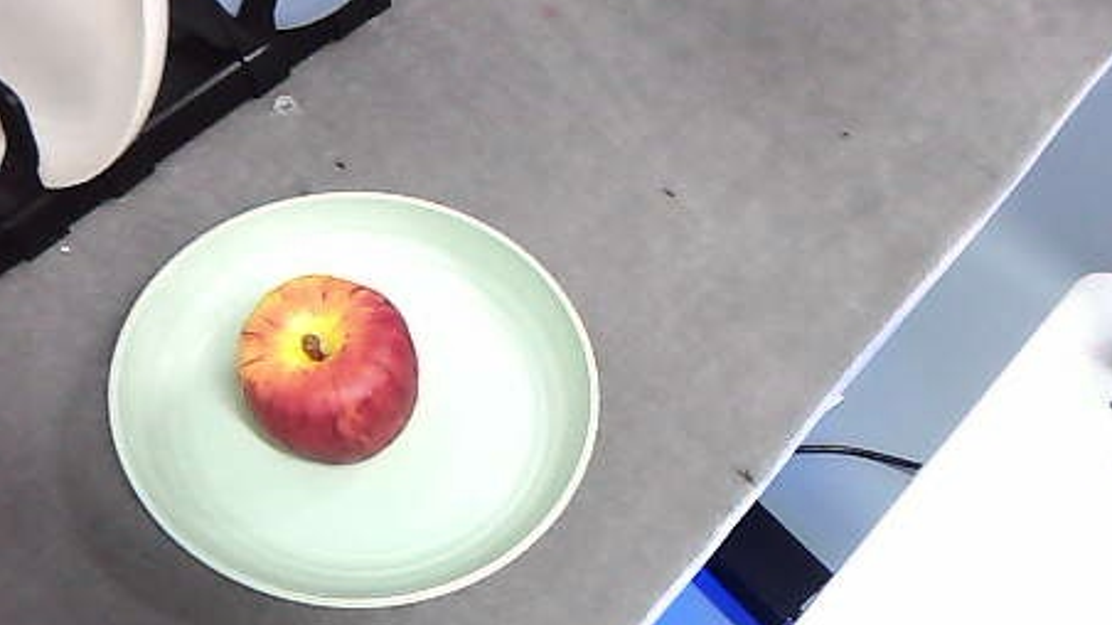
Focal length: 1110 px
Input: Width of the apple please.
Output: 0.07 m.
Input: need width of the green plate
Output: 0.20 m.
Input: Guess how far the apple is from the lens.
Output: 0.43 m.
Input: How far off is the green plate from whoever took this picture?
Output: 0.46 m.
